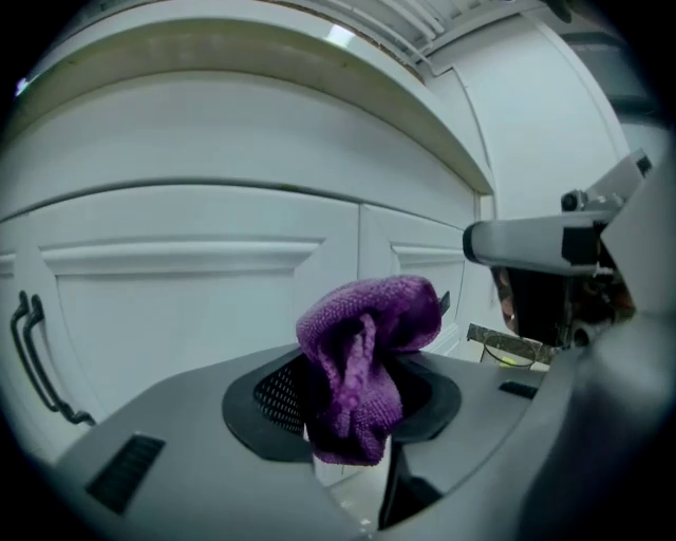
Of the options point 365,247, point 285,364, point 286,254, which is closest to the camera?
point 285,364

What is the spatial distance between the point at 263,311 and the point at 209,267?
4.2 cm

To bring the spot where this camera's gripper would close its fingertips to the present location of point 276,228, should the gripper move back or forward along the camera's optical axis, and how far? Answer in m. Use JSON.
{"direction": "back", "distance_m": 0.020}

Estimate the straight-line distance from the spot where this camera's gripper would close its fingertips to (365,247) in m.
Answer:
0.070

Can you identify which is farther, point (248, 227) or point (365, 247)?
point (365, 247)

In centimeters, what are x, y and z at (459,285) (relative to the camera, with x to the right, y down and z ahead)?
(22.7, 3.6, 25.5)

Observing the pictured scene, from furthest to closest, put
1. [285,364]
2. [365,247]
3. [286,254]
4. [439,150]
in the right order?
[439,150] > [365,247] > [286,254] > [285,364]

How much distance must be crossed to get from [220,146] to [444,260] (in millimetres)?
264

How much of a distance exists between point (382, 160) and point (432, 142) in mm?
91

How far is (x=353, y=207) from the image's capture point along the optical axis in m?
0.113

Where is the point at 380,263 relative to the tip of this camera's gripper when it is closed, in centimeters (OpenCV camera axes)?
(2.8, -5.6, 2.2)

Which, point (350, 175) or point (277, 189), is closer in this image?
point (277, 189)

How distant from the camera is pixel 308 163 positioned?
0.095 metres

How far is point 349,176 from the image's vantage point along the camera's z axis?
0.110 m

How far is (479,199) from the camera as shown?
10.62 inches

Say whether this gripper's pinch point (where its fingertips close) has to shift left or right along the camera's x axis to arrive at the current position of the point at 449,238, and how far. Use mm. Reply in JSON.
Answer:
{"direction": "right", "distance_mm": 148}

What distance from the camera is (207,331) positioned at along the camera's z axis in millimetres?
79

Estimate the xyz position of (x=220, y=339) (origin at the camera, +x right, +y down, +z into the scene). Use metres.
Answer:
(-0.076, 0.047, 0.084)

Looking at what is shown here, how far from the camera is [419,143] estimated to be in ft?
0.490

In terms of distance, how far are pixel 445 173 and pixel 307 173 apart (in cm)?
20.7

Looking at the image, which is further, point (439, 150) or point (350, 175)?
point (439, 150)

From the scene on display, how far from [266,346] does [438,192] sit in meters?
0.248

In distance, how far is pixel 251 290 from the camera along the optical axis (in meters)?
0.091

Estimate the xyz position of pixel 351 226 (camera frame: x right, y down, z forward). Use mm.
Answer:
(9, -29, 114)

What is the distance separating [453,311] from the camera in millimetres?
255

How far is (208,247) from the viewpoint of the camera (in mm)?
73

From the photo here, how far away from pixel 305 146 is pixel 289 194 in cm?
3.8
